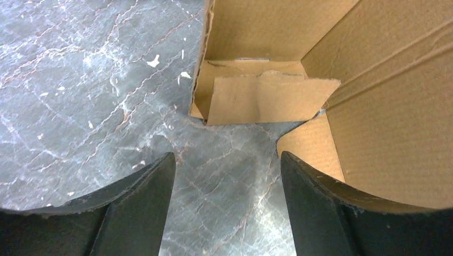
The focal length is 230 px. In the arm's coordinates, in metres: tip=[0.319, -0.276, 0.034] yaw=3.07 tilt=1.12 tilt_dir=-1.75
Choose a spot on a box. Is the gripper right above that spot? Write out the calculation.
Box: pixel (373, 45)
Spot straight below the gripper: (221, 160)
Gap right in the picture ~ 0.084 m
Gap up in the picture ~ 0.066 m
Picture right, in the arm's axes = (cos(yaw), sin(yaw)) = (cos(3.07), sin(3.07)) = (-0.997, 0.072)
Picture up, in the arm's axes = (-sin(yaw), cos(yaw)) = (-0.072, -0.997)
Move = gap right * picture right + gap up * picture up = 0.084 * (-0.997, 0.072) + 0.066 * (-0.072, -0.997) = (-0.089, -0.060) m
Goal = tip + move = (0.319, -0.276) + (-0.089, -0.060) = (0.230, -0.336) m
Distance to move = sqrt((-0.089)**2 + (-0.060)**2) = 0.107 m
Lined up (within 0.02 m)? 0.107 >= 0.02, so no
